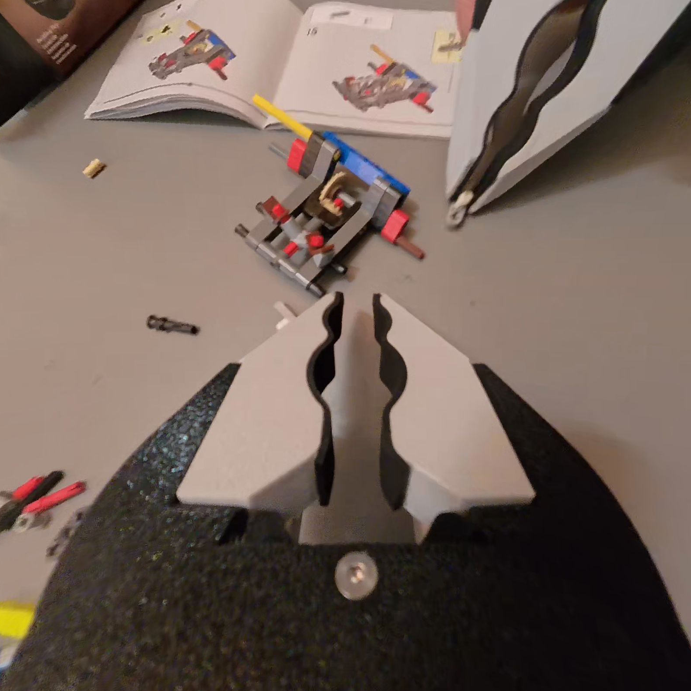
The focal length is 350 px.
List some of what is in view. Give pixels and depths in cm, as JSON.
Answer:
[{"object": "black pin", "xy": [172, 323], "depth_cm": 18.0}, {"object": "part-built Lego assembly", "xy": [326, 210], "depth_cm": 17.5}, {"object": "dark set box", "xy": [32, 7], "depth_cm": 22.4}, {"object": "open instruction booklet", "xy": [281, 61], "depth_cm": 22.5}]

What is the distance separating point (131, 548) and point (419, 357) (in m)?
0.07

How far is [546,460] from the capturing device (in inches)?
2.76

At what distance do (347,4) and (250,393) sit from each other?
28.4cm

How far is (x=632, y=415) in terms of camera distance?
0.463 ft

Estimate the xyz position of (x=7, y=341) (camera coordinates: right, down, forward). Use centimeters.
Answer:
(-18.2, -0.3, 19.7)

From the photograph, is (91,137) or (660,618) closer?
(660,618)

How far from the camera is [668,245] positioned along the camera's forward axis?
0.518 ft

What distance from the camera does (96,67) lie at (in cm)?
25.6

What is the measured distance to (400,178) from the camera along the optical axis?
19.1 centimetres

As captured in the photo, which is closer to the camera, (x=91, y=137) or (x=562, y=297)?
(x=562, y=297)

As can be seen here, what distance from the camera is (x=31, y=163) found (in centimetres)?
23.6

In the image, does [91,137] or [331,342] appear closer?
[331,342]

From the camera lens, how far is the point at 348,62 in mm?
218

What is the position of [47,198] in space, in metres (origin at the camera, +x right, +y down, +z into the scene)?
(-0.185, -0.092, 0.224)

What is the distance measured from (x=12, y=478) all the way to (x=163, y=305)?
0.10 meters

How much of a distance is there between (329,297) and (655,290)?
150 mm

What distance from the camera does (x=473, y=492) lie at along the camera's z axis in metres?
0.07
